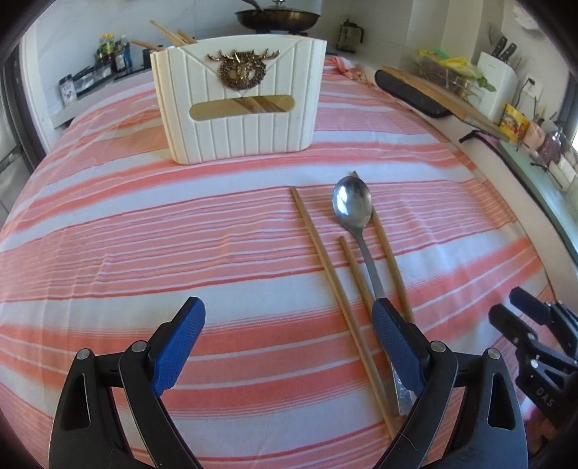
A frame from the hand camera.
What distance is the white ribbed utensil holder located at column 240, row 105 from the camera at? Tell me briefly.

Depth: 17.0 centimeters.

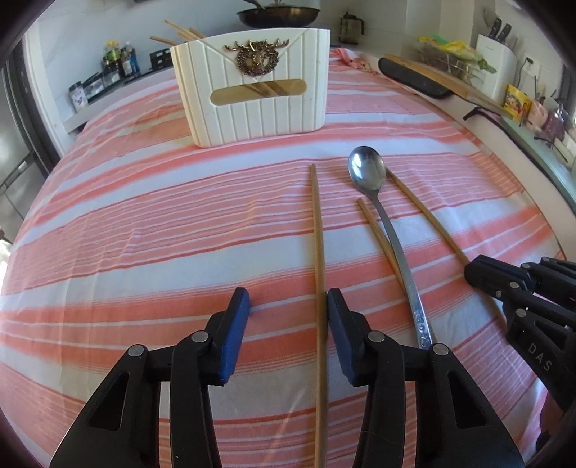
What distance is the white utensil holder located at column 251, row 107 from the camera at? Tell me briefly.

Depth: 19.5 centimeters.

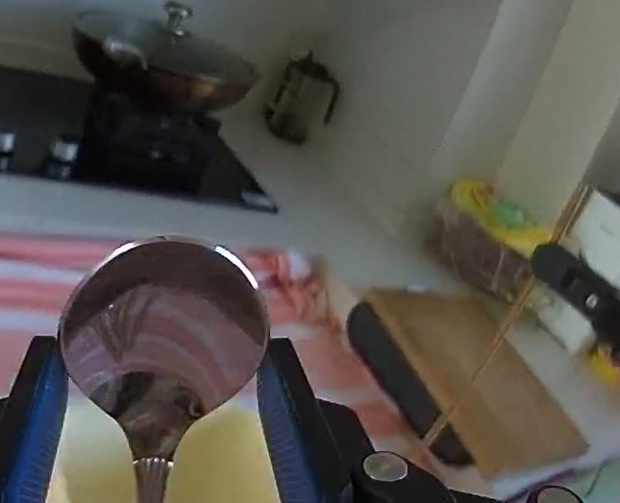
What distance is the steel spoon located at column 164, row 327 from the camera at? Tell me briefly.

Depth: 12.3 centimeters.

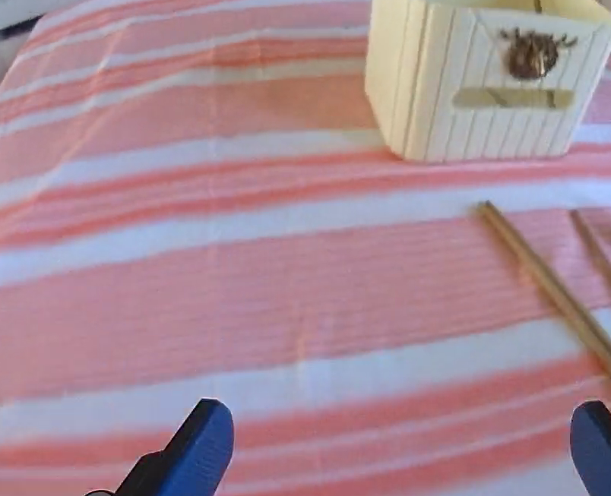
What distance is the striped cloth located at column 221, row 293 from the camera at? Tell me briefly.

Depth: 26.2 centimeters.

